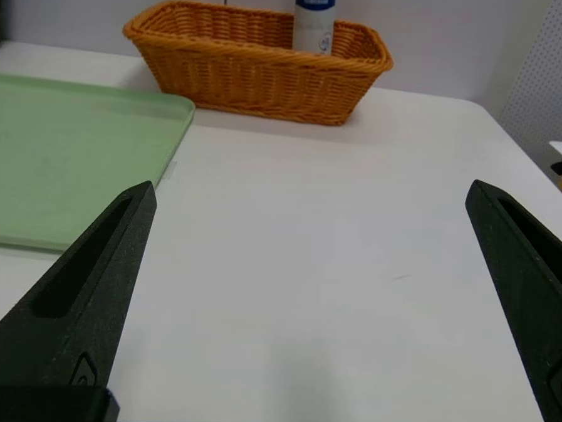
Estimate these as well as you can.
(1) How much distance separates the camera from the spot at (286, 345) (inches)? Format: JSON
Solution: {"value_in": 9.3}
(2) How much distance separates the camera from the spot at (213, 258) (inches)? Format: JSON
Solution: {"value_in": 11.3}
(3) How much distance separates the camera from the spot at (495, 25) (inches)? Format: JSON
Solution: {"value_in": 22.7}
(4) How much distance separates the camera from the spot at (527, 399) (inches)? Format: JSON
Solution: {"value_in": 9.0}
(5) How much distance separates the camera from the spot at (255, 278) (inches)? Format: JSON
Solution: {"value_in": 10.9}
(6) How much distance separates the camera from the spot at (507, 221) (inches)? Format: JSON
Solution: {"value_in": 4.2}
